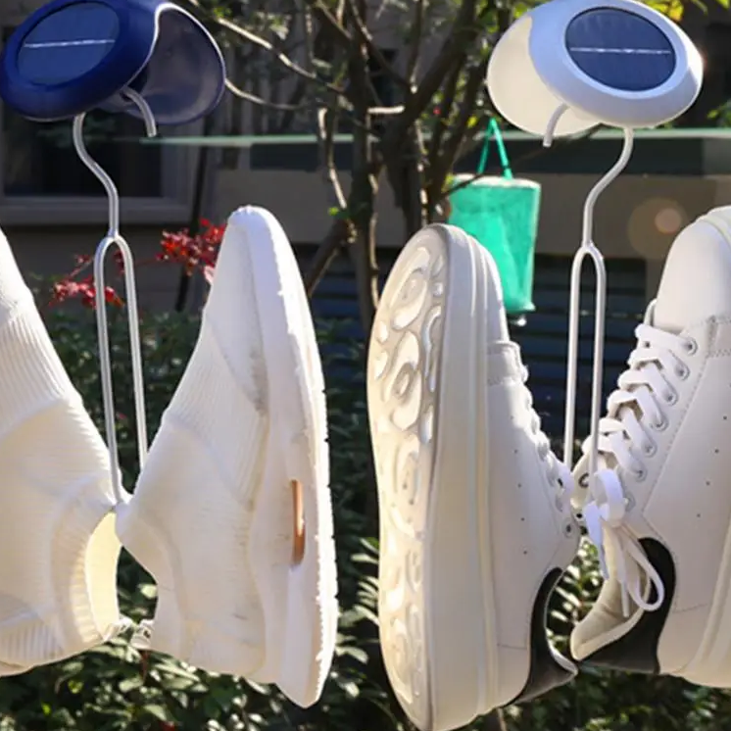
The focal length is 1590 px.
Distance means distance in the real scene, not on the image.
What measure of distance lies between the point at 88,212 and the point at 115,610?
6.72 m

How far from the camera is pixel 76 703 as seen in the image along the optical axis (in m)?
2.70

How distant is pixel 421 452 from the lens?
112 centimetres

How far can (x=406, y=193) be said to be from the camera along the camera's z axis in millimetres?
3163

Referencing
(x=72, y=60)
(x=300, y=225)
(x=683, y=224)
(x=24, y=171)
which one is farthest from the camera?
(x=24, y=171)

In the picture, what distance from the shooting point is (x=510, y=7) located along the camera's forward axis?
288 cm

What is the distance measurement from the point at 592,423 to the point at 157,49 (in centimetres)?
45

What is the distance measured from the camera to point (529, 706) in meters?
3.22

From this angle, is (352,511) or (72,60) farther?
(352,511)

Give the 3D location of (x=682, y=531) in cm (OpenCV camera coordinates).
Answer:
(24, 12, 118)

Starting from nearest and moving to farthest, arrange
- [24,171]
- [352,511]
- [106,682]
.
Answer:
[106,682] < [352,511] < [24,171]

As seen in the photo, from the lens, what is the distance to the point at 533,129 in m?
1.28

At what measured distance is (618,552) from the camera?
4.00 ft

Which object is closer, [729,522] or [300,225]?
[729,522]

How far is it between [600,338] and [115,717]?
1660 millimetres

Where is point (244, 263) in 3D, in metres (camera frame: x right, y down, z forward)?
(-0.08, -0.07, 1.08)

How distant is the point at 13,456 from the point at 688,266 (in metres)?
0.53

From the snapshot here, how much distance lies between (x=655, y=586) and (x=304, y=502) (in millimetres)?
299

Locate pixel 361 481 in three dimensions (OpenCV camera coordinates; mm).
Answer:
(-9, 249, 3415)

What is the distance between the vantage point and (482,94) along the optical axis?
3.15 m

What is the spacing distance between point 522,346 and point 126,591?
1.72 meters

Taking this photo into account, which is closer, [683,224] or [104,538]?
[104,538]

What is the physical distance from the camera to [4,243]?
1162 millimetres
